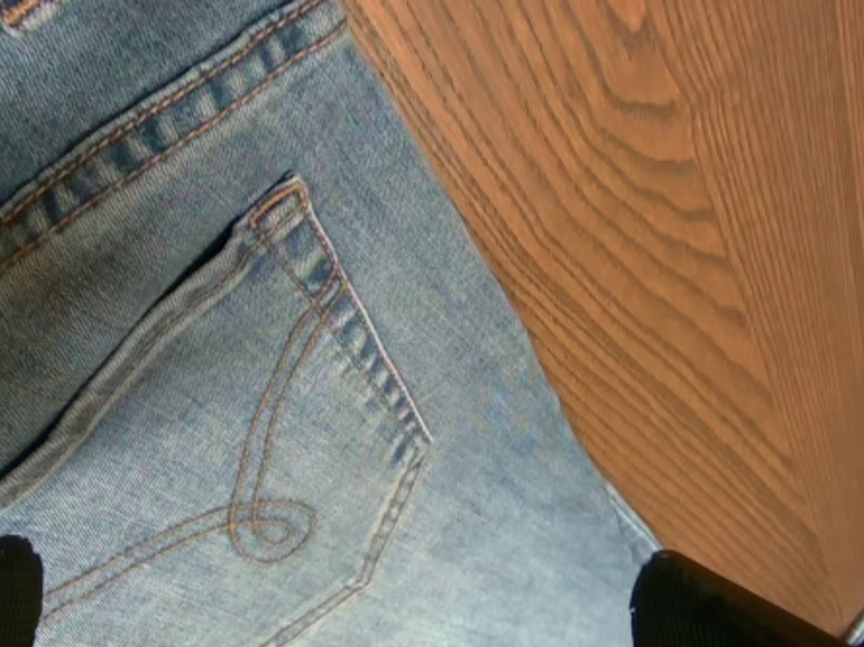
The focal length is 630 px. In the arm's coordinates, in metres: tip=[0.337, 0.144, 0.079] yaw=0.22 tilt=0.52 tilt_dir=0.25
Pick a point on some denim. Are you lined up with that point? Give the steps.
Denim: pixel (121, 332)
Going straight down, the gripper lands at: (166, 350)
Offset right in the image ~ -0.011 m
Offset up in the image ~ 0.007 m
Image right, in the arm's axes = (cos(yaw), sin(yaw)) = (cos(0.22), sin(0.22)) = (0.976, 0.218)
Image up, in the arm's axes = (-sin(yaw), cos(yaw)) = (-0.218, 0.976)
Move = offset right * image right + offset up * image up = -0.011 * (0.976, 0.218) + 0.007 * (-0.218, 0.976) = (-0.012, 0.004) m
New position = tip + move = (0.337, 0.144) + (-0.012, 0.004) = (0.325, 0.148) m
Length of the move = sqrt((-0.012)**2 + 0.004**2) = 0.013 m
Lined up (within 0.02 m)? 0.013 < 0.02, so yes
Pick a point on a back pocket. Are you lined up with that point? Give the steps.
Back pocket: pixel (204, 500)
Going straight down, the gripper lands at: (166, 350)
Offset right in the image ~ 0.007 m
Offset up in the image ~ -0.053 m
Image right, in the arm's axes = (cos(yaw), sin(yaw)) = (cos(0.22), sin(0.22)) = (0.976, 0.218)
Image up, in the arm's axes = (-sin(yaw), cos(yaw)) = (-0.218, 0.976)
Move = offset right * image right + offset up * image up = 0.007 * (0.976, 0.218) + (-0.053) * (-0.218, 0.976) = (0.018, -0.050) m
New position = tip + move = (0.337, 0.144) + (0.018, -0.050) = (0.355, 0.094) m
Length of the move = sqrt(0.018**2 + (-0.050)**2) = 0.053 m
Lined up (within 0.02 m)? 0.053 >= 0.02, so no
